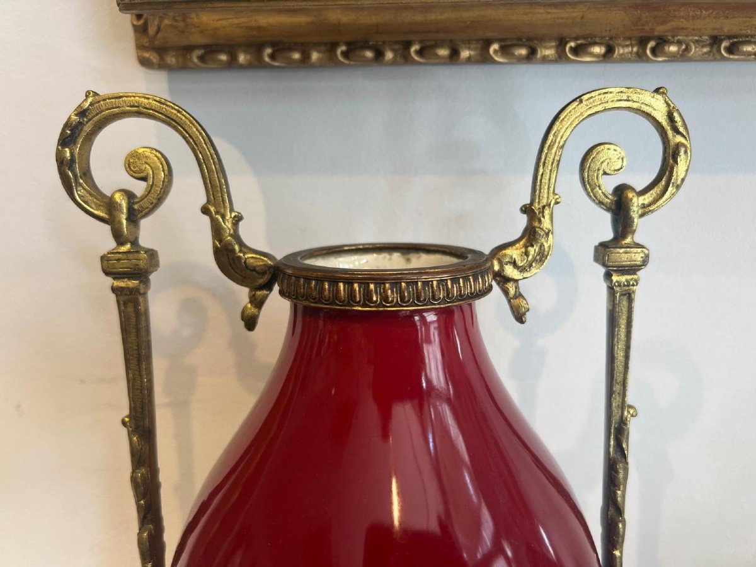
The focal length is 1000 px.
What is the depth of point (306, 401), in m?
0.42
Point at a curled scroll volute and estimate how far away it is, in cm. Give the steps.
Position in the image: (160, 184)
Edge pixels: (76, 109), (273, 281)
Apparent size = √((273 - 76)² + (281 - 109)²) = 262 px
Physical size ≈ 12.1 cm
Distance from the camera = focal length · physical size / apparent size = 1000 · 12.1 / 262 = 46.2 cm
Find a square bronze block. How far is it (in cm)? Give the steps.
Position in the image: (621, 256)
Edge pixels: (593, 254), (647, 258)
Apparent size = √((647 - 593)² + (258 - 254)²) = 54 px
Physical size ≈ 2.5 cm
Distance from the camera = focal length · physical size / apparent size = 1000 · 2.5 / 54 = 46.3 cm
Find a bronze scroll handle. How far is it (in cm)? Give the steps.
Position in the image: (592, 174)
Edge pixels: (494, 278), (669, 99)
Apparent size = √((669 - 494)² + (278 - 99)²) = 250 px
Physical size ≈ 11.7 cm
Distance from the camera = focal length · physical size / apparent size = 1000 · 11.7 / 250 = 46.8 cm
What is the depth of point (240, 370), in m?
0.60
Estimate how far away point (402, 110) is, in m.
0.57
